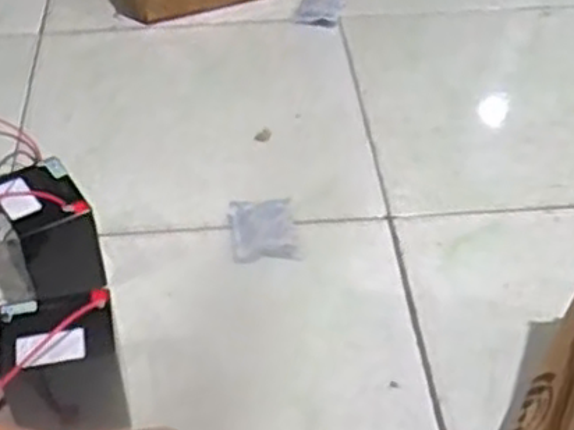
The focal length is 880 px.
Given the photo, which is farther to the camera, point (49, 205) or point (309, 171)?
point (309, 171)

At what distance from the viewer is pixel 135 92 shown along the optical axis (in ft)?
3.44

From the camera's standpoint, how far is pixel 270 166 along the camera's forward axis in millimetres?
955

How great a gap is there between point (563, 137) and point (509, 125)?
59mm

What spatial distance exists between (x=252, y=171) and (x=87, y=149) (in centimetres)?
18.7

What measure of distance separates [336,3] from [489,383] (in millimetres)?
595

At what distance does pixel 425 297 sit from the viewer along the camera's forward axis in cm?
81.5

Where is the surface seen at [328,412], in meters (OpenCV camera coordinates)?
(0.034, 0.162, 0.723)

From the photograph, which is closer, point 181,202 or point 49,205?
point 49,205

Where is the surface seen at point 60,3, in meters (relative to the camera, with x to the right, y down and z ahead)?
(-0.310, -0.290, 1.204)

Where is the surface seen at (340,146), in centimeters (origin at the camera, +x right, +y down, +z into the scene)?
(5.9, -7.5, 97.3)

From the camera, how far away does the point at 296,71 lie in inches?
42.54

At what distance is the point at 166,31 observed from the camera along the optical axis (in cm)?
114.8

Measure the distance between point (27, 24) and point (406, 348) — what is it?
0.70 metres

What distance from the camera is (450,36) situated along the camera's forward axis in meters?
1.12

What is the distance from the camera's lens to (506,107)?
1020 millimetres

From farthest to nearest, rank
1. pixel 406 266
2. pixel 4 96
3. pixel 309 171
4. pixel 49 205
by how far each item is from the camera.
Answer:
pixel 4 96 > pixel 309 171 > pixel 406 266 > pixel 49 205

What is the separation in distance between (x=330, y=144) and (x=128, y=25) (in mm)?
357

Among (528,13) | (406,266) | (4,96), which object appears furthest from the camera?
(528,13)

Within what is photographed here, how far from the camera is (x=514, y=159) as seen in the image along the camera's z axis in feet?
3.14

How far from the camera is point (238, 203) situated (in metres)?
0.89

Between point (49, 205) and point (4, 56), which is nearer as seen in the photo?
point (49, 205)

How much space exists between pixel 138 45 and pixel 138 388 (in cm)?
52.4
